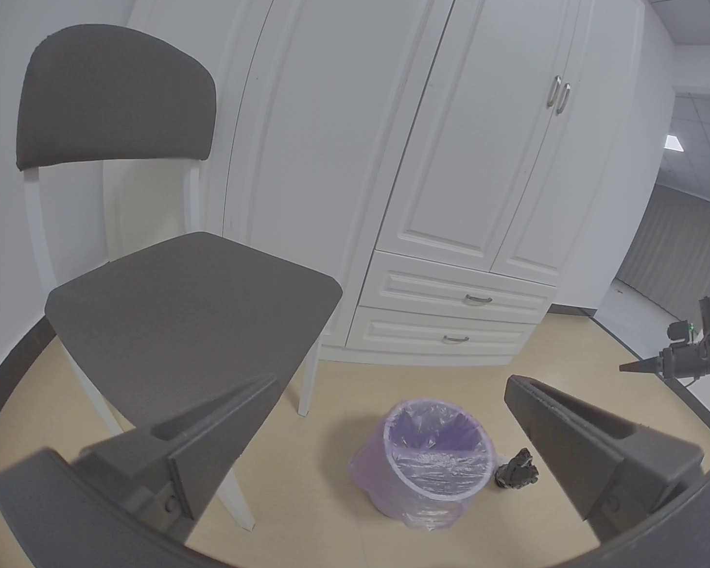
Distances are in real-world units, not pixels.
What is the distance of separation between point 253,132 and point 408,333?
2.443ft

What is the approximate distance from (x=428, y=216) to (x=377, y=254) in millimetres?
173

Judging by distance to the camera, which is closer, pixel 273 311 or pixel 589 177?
pixel 273 311

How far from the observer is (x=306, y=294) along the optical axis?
1.420ft

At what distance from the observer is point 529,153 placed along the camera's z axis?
55.7 centimetres

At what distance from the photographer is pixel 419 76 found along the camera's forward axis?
1.482 feet

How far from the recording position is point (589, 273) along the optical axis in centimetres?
155.5

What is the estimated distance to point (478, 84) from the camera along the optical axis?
0.460 m

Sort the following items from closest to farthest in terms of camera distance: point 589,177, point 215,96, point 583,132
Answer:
1. point 215,96
2. point 583,132
3. point 589,177

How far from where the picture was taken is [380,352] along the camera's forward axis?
0.885 meters

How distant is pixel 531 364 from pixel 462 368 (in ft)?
1.500

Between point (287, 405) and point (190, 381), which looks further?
point (287, 405)

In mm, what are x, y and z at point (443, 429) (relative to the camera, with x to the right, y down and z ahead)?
(193, 338, 515)

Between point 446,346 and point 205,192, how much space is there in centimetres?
91.9

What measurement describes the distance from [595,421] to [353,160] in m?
0.609

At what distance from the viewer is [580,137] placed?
525mm

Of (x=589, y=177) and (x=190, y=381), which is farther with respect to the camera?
(x=589, y=177)

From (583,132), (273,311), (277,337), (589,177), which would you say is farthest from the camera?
(589,177)

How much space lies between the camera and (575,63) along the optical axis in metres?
0.397

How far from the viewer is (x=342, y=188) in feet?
1.918

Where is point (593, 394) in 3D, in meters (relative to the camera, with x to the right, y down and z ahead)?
(1.190, 0.620, 0.902)

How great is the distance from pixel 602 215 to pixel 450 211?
1720 mm

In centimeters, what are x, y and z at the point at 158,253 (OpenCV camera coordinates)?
(-36.1, -4.5, 40.2)
